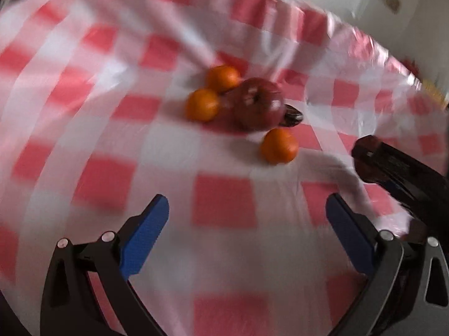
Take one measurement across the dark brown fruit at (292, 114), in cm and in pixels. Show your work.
Actual size ≈ 3.0 cm
Edge pixels: (289, 127), (295, 107)
Size in pixels = sqrt((295 - 289)^2 + (127 - 107)^2) = 21 px
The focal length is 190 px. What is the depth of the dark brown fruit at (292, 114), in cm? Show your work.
Depth = focal length * actual size / size in pixels = 190 * 3.0 / 21 = 27.1 cm
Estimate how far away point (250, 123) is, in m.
0.217
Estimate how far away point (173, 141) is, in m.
0.193
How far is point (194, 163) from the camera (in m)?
0.182
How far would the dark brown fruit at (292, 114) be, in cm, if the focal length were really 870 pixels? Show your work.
Depth = focal length * actual size / size in pixels = 870 * 3.0 / 21 = 124.3 cm
